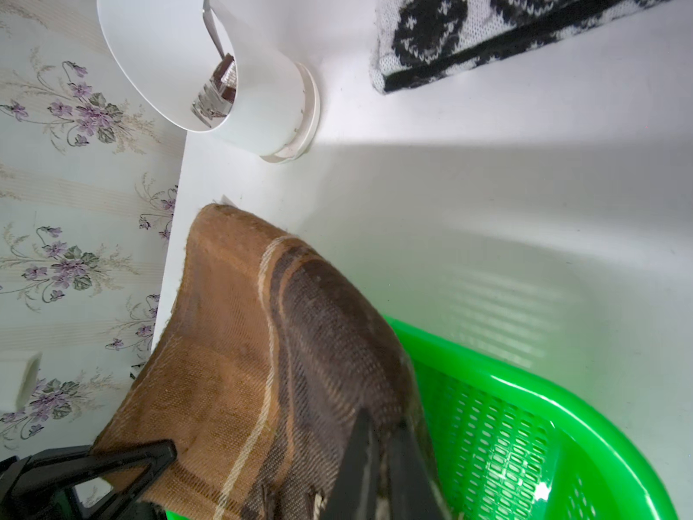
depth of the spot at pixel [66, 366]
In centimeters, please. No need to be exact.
The spot at pixel [66, 366] has a depth from the camera of 53 cm.
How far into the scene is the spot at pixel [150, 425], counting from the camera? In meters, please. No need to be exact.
The spot at pixel [150, 425] lies at roughly 0.24 m from the camera.
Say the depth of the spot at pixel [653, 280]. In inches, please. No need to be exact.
From the viewpoint of this photo, the spot at pixel [653, 280] is 7 in away.
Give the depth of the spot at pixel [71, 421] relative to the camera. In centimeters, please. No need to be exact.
Seen from the camera, the spot at pixel [71, 421] lies at a depth of 55 cm.
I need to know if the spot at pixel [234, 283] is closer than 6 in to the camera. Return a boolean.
False
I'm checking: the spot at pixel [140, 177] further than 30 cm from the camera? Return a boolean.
True
